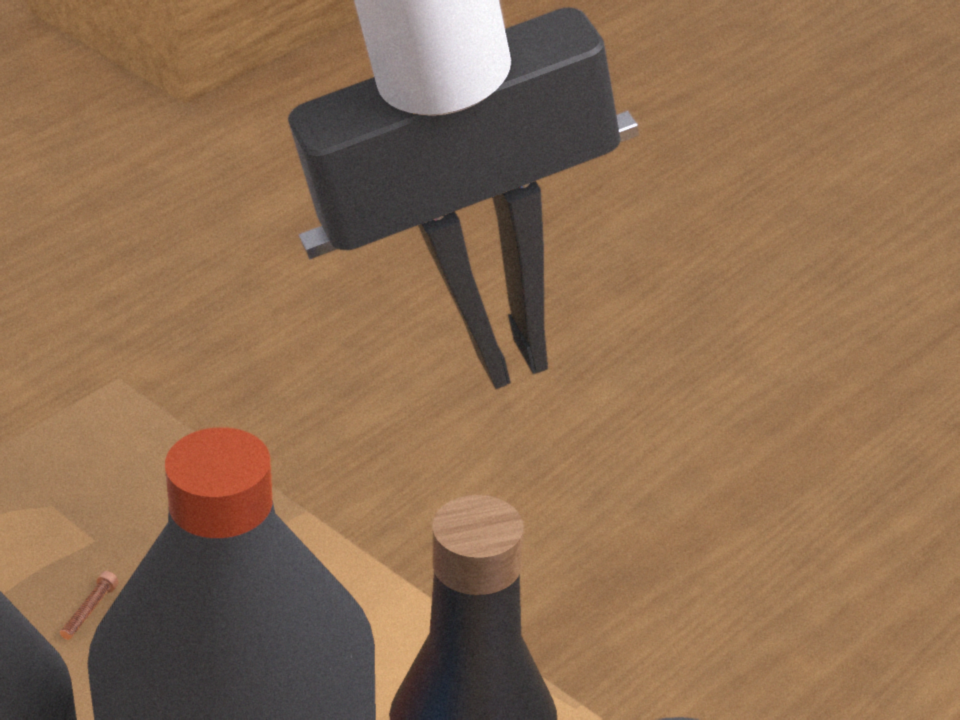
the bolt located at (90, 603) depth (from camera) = 102 centimeters.
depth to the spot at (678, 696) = 204 centimeters.
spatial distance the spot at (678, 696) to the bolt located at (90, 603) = 110 centimeters.
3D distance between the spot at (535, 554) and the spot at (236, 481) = 156 centimeters.
